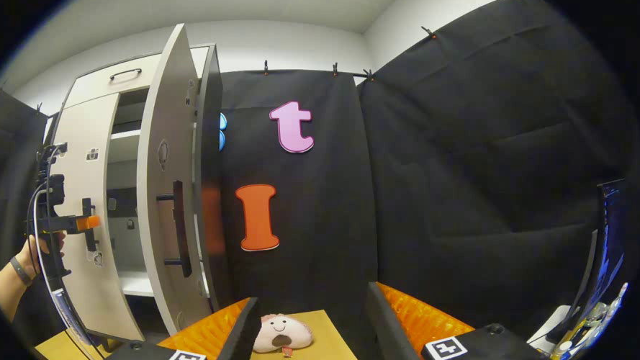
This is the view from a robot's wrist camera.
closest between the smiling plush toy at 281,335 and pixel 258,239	smiling plush toy at 281,335
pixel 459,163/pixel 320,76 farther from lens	pixel 320,76
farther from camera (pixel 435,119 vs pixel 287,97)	pixel 287,97
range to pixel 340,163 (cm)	105.0
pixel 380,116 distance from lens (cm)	109.5
